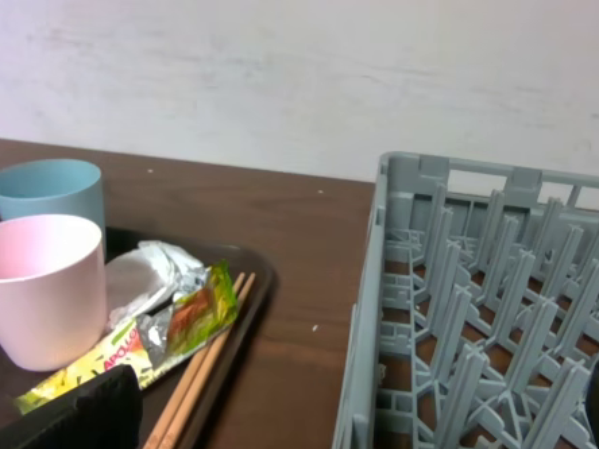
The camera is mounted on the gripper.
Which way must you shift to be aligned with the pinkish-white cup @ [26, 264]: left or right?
left
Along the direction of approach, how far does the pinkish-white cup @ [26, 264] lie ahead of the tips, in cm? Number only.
18.4
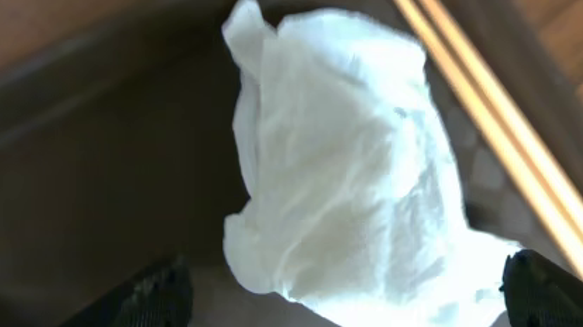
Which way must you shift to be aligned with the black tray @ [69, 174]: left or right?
left
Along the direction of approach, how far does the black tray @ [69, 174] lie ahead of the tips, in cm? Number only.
5.3
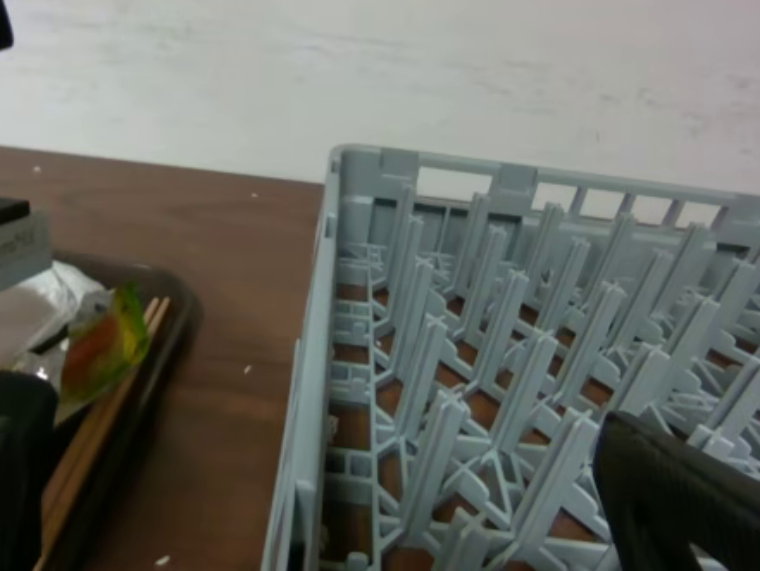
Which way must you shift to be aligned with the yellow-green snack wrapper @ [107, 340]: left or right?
left
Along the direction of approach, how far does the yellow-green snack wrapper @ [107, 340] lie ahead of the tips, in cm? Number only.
18.1
